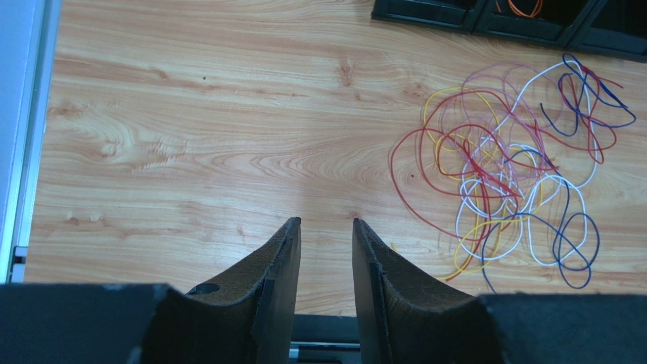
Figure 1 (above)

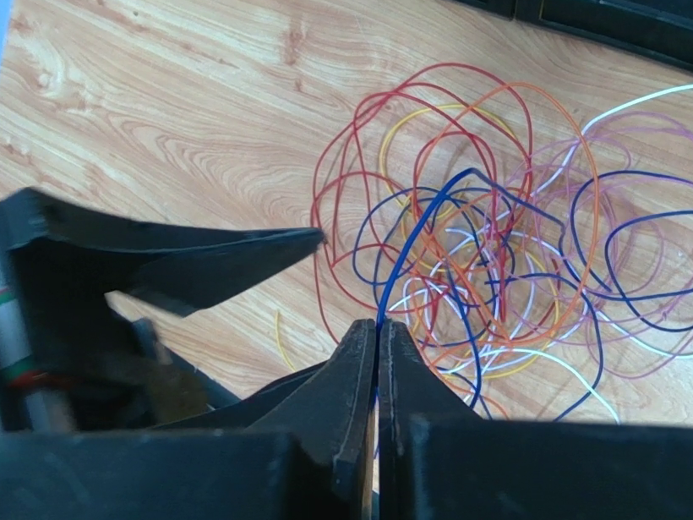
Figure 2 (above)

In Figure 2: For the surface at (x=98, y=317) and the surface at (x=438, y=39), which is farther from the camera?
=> The surface at (x=438, y=39) is the farther one.
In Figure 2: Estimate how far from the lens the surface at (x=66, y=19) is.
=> Close to 52 centimeters.
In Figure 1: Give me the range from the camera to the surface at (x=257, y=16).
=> That's 38 centimeters.
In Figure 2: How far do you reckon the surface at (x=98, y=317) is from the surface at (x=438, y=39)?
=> I'd say 28 centimeters.
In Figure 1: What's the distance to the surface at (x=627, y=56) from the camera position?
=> Maybe 41 centimeters.
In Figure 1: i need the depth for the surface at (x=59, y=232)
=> 35 centimeters or so.
